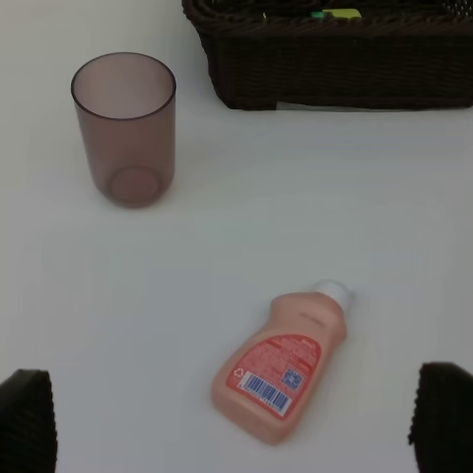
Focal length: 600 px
**Which half of the picture (left or right) would you mask so that the mauve cup stays visible?**
right

**Trimming the picture strip by strip from its bottom, does the mauve cup survive longer than the pink bottle at x=265, y=384?**
yes

**If you stood facing the lens, would the mauve cup be on your right compared to the pink bottle at x=265, y=384?**
yes

**Suppose I mirror this picture across its vertical axis. Would the dark basket at x=414, y=53 then appear on the left or right?**
left

